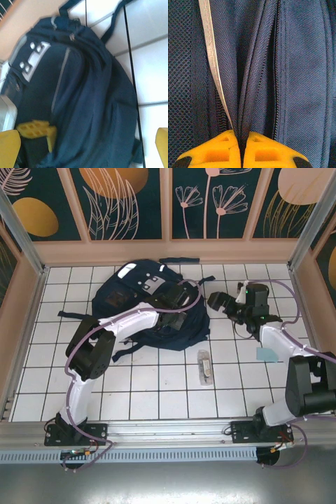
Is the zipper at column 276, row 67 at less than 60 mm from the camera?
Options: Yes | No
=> No
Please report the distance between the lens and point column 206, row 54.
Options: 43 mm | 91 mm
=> 91 mm
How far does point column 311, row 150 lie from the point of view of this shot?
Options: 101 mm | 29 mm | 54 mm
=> 101 mm
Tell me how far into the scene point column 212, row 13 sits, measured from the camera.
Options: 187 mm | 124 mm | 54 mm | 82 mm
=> 82 mm
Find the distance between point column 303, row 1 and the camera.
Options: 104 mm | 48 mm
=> 104 mm
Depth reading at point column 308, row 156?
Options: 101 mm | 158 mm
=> 101 mm
